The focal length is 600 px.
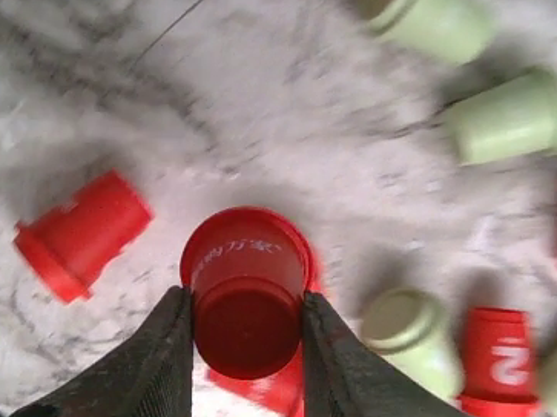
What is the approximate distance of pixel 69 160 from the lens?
0.733ft

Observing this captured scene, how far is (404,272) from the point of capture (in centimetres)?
25.6

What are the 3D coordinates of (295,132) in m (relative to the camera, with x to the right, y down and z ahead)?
(0.006, -0.030, 0.240)

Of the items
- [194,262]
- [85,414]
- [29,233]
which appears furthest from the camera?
[29,233]

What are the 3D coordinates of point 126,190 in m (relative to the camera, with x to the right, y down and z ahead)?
(-0.053, -0.006, 0.210)

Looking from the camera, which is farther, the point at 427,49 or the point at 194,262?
the point at 427,49

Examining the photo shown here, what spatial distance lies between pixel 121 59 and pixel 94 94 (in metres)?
0.017

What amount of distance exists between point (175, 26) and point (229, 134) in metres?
0.044

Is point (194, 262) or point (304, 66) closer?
point (194, 262)

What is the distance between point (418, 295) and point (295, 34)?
0.368 ft

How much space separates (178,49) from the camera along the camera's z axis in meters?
0.227

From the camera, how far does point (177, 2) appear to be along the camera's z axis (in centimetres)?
22.4

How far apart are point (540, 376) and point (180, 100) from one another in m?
0.194

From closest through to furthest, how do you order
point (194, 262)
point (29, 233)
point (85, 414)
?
1. point (85, 414)
2. point (194, 262)
3. point (29, 233)

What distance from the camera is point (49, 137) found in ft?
0.725

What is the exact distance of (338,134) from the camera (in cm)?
24.3

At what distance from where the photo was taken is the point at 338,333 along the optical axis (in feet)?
0.364

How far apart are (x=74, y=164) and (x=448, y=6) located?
147mm

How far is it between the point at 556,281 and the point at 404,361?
0.093 m

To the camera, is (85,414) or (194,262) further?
(194,262)

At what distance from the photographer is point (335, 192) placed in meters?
0.246

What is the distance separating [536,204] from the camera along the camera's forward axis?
0.265 m

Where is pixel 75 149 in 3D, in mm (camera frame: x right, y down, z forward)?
(-76, -22, 223)
